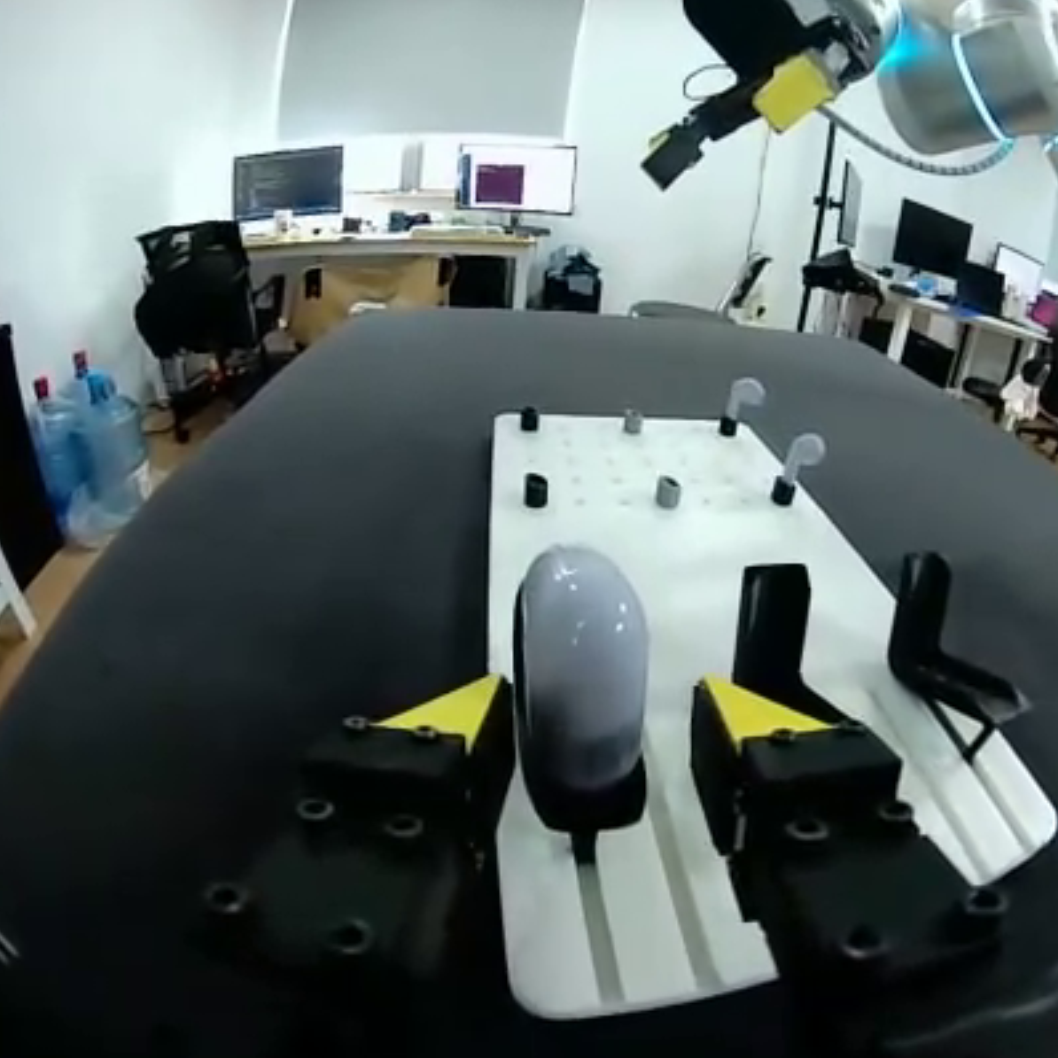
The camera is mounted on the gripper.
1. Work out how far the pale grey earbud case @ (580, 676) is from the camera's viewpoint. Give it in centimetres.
9.7 cm
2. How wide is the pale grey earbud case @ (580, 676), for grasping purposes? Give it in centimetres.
2.5 cm
